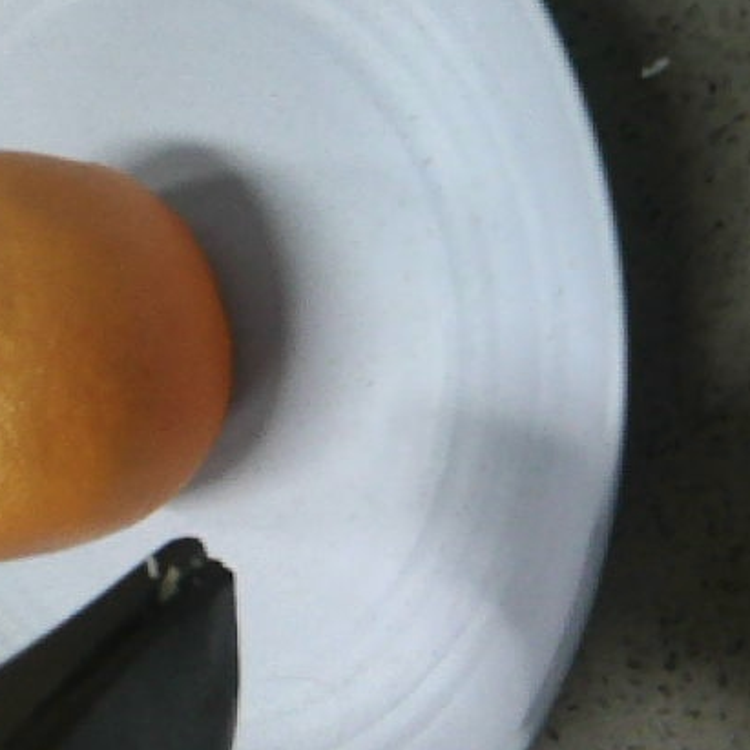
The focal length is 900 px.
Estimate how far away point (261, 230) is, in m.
0.186
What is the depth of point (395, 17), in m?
0.161
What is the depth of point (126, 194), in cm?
16.3
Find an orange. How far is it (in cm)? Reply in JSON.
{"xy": [75, 354], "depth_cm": 14.1}
